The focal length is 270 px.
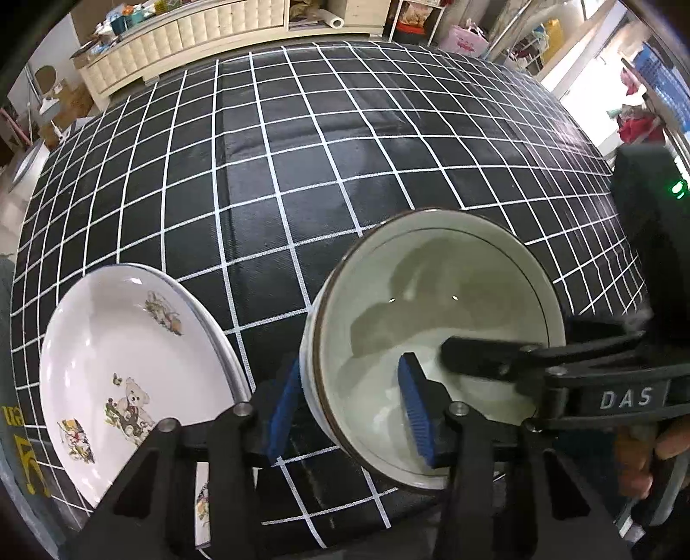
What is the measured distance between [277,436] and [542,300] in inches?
4.74

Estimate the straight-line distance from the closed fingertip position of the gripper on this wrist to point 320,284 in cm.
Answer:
6.3

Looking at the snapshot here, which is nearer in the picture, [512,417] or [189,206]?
[512,417]

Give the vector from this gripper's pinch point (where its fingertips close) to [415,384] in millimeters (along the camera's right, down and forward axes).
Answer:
(24, 0, -41)

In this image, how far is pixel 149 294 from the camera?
0.12 m

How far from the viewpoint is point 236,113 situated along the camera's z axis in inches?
8.34

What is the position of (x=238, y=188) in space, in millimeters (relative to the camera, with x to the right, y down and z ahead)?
(-89, -81, 188)

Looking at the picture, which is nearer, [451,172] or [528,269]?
[528,269]

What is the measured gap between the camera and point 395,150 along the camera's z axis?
8.67 inches

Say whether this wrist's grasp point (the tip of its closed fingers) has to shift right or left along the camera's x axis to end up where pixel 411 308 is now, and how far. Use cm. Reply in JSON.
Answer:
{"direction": "right", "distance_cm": 2.8}

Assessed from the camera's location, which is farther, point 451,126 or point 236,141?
point 451,126

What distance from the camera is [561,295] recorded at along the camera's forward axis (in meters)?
0.21

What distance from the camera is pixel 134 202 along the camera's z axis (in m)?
0.17

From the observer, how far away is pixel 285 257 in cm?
17.8

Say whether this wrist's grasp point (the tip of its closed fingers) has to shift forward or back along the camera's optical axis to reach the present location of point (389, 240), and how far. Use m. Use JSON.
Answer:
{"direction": "back", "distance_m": 0.036}

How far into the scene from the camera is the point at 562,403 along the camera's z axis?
0.201 ft

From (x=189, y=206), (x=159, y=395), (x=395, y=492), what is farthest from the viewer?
(x=189, y=206)

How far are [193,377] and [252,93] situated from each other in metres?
0.29

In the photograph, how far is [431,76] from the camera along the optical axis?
0.922 ft

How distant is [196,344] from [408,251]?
0.11m

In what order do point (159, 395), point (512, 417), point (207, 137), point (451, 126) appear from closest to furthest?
point (512, 417), point (159, 395), point (207, 137), point (451, 126)

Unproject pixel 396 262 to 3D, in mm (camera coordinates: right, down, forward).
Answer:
(19, -11, 103)

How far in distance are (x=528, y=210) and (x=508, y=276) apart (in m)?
0.19

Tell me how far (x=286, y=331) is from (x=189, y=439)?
0.341 ft

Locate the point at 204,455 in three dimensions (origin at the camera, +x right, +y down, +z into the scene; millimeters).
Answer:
(-46, 53, 62)

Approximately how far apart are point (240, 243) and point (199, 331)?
82 millimetres

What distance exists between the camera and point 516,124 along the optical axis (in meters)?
0.28
